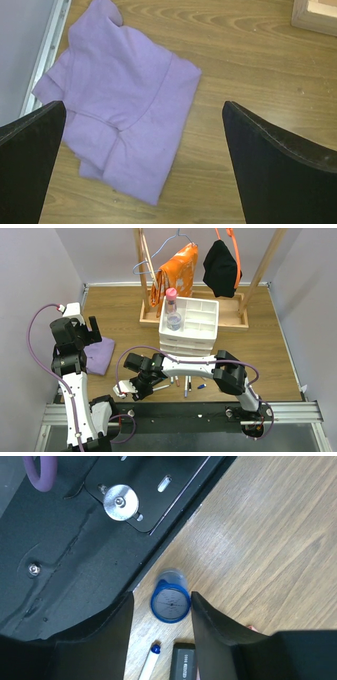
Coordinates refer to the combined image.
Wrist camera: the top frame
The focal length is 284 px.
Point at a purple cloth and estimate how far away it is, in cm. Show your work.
Location: (125, 83)
Opposite edges: (78, 172), (156, 44)
Size in pixels = sqrt((156 - 78)^2 + (172 - 44)^2) = 150 px
Actual size: about 20.2 cm
Depth = focal length * actual size / size in pixels = 284 * 20.2 / 150 = 38.2 cm
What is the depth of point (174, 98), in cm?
36.9
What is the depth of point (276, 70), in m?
0.409
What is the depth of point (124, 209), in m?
0.371
